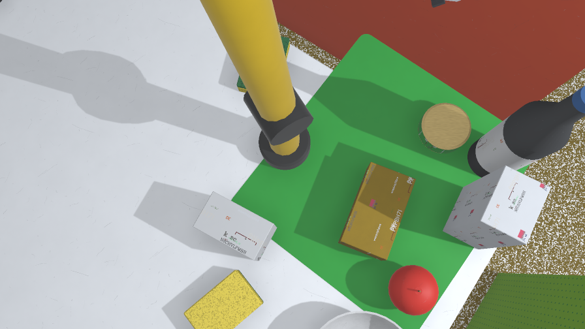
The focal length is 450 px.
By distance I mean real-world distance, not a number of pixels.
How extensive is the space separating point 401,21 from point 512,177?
0.732 meters

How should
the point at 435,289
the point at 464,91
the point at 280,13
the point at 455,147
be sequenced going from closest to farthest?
1. the point at 435,289
2. the point at 455,147
3. the point at 464,91
4. the point at 280,13

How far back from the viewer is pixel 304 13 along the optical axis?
151.5 centimetres

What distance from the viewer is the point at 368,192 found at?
0.733m

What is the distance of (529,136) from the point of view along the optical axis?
0.599 m

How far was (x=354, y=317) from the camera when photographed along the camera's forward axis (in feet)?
2.359

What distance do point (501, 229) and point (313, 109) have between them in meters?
0.382

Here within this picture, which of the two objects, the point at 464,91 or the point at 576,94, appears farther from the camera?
the point at 464,91

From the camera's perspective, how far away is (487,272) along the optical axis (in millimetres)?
1475

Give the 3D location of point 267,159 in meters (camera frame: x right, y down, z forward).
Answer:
(-0.043, -0.008, 0.778)

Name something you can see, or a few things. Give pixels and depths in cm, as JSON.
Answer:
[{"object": "sponge", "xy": [224, 304], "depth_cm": 72.9}, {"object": "box", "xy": [235, 226], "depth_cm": 70.9}, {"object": "can", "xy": [444, 128], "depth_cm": 77.6}]

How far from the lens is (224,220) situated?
28.00 inches

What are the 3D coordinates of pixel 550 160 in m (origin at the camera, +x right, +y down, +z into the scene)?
(0.885, -0.012, 1.549)

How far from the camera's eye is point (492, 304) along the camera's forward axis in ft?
4.482

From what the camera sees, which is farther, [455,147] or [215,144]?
[215,144]

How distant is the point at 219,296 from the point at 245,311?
0.049m

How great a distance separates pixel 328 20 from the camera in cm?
146.1

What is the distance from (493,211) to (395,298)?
20.5 centimetres
